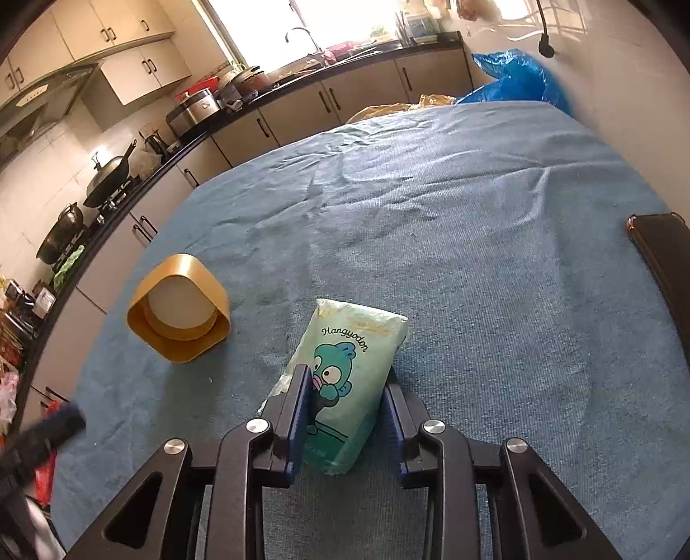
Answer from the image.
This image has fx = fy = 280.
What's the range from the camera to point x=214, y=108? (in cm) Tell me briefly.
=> Relative to the camera, point x=214, y=108 sits at a depth of 130.9 cm.
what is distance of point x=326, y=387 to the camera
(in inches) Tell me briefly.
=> Point x=326, y=387 has a depth from the camera of 4.1 in.
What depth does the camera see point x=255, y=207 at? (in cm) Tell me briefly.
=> Relative to the camera, point x=255, y=207 sits at a depth of 31.1 cm.
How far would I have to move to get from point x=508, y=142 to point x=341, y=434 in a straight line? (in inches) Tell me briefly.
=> A straight line from point x=508, y=142 to point x=341, y=434 would be 11.8 in long.
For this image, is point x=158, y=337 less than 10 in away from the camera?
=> yes
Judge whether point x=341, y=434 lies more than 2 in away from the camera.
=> yes
